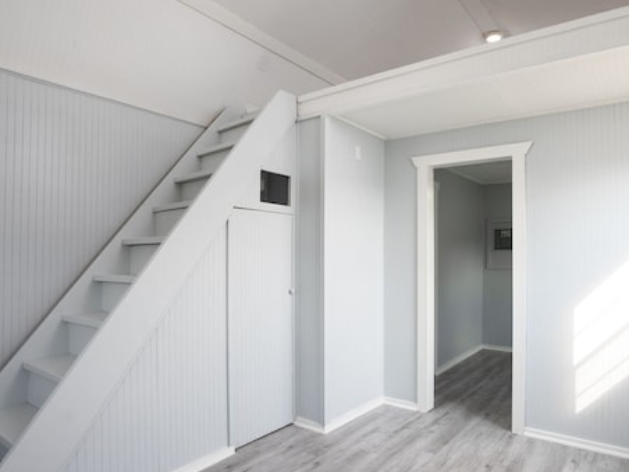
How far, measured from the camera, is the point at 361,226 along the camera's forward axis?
3552 millimetres

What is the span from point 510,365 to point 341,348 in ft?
8.78

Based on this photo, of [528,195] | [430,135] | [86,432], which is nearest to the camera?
[86,432]

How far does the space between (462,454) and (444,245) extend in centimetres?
260

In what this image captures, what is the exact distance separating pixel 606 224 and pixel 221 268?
2544mm

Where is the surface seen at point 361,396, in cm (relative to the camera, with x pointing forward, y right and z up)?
(348, 39, -132)

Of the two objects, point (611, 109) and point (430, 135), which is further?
point (430, 135)

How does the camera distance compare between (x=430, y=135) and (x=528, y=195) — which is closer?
(x=528, y=195)

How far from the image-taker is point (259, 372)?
3040 millimetres

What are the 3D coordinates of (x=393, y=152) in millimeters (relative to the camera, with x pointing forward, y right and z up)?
(3795, 710, 739)

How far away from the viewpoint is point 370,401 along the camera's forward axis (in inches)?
141

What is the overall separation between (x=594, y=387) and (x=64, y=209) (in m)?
3.55

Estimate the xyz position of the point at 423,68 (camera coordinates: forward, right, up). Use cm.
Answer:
(265, 69, 104)

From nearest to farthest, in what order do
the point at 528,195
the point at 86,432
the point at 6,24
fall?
the point at 86,432 < the point at 6,24 < the point at 528,195

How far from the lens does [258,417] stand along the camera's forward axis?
302 centimetres

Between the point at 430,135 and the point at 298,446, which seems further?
the point at 430,135

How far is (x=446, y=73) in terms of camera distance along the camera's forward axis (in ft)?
8.38

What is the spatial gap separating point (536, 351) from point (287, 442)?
6.18ft

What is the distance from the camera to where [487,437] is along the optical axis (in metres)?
2.93

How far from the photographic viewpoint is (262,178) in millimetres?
3125

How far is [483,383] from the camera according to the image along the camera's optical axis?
13.7 ft

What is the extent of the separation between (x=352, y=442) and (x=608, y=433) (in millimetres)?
1710

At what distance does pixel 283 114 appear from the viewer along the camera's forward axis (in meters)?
3.22
